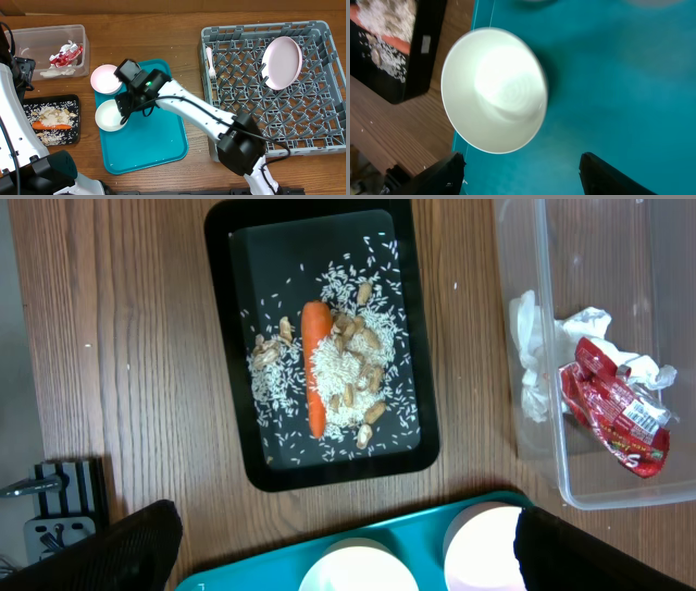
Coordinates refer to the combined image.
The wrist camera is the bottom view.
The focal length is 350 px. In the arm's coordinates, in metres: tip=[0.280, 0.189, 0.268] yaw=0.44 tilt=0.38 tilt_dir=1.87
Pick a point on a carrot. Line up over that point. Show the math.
Carrot: pixel (315, 329)
Going straight down, the gripper lands at: (333, 408)
Gap right in the picture ≈ -0.017 m
Gap up in the picture ≈ 0.076 m
Picture right, in the arm's axes = (cos(yaw), sin(yaw)) = (cos(0.44), sin(0.44)) = (0.905, 0.426)
Picture up, in the arm's axes = (-sin(yaw), cos(yaw)) = (-0.426, 0.905)
Move = gap right × picture right + gap up × picture up = -0.017 × (0.905, 0.426) + 0.076 × (-0.426, 0.905) = (-0.048, 0.062) m
New position = tip + move = (0.280, 0.189) + (-0.048, 0.062) = (0.232, 0.251) m
Distance to move = √((-0.048)² + 0.062²) = 0.078 m
Lined up already (within 0.02 m)? 0.078 ≥ 0.02, so no
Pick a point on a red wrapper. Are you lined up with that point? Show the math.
Red wrapper: pixel (615, 406)
Going straight down, the gripper lands at: (333, 408)
Gap right in the picture ≈ 0.244 m
Gap up in the picture ≈ 0.010 m
Picture right, in the arm's axes = (cos(yaw), sin(yaw)) = (cos(0.44), sin(0.44)) = (0.905, 0.426)
Picture up, in the arm's axes = (-sin(yaw), cos(yaw)) = (-0.426, 0.905)
Move = gap right × picture right + gap up × picture up = 0.244 × (0.905, 0.426) + 0.010 × (-0.426, 0.905) = (0.217, 0.113) m
New position = tip + move = (0.280, 0.189) + (0.217, 0.113) = (0.497, 0.302) m
Distance to move = √(0.217² + 0.113²) = 0.245 m
Lined up (within 0.02 m)? 0.245 ≥ 0.02, so no
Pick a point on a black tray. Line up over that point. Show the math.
Black tray: pixel (235, 362)
Going straight down, the gripper lands at: (333, 408)
Gap right in the picture ≈ -0.099 m
Gap up in the picture ≈ 0.043 m
Picture right, in the arm's axes = (cos(yaw), sin(yaw)) = (cos(0.44), sin(0.44)) = (0.905, 0.426)
Picture up, in the arm's axes = (-sin(yaw), cos(yaw)) = (-0.426, 0.905)
Move = gap right × picture right + gap up × picture up = -0.099 × (0.905, 0.426) + 0.043 × (-0.426, 0.905) = (-0.108, -0.003) m
New position = tip + move = (0.280, 0.189) + (-0.108, -0.003) = (0.172, 0.186) m
Distance to move = √((-0.108)² + (-0.003)²) = 0.108 m
Lined up already (within 0.02 m)? 0.108 ≥ 0.02, so no
